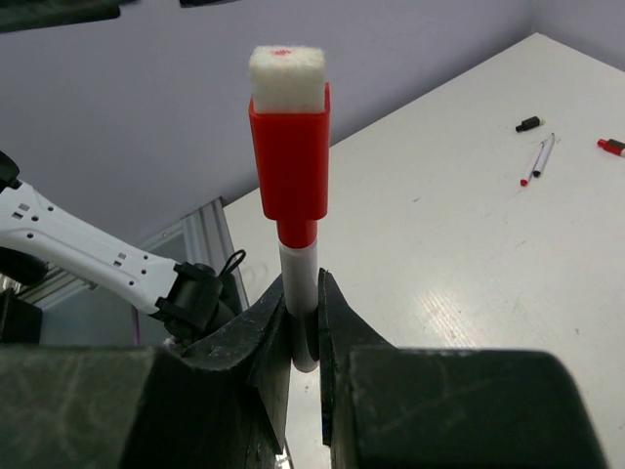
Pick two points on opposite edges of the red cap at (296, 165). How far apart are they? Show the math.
Actual size ~ 1.3 cm
Endpoints: (257, 165), (327, 165)
Size in pixels = 327 - 257 = 70 px
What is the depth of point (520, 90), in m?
0.66
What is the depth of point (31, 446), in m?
0.03
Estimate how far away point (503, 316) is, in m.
0.46
